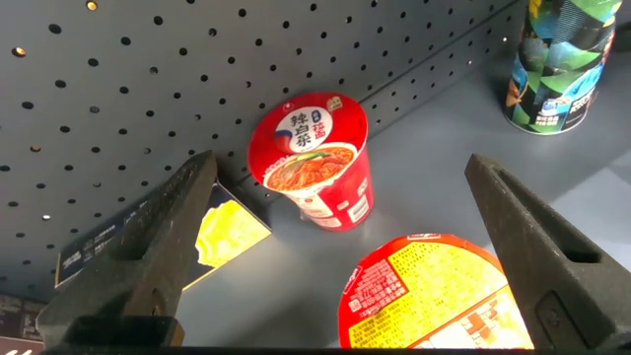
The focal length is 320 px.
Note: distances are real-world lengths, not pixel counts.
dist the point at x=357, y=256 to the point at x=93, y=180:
23.1 centimetres
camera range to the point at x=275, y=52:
26.0 centimetres
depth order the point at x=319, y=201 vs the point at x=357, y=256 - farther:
the point at x=357, y=256
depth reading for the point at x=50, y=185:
24.6 centimetres
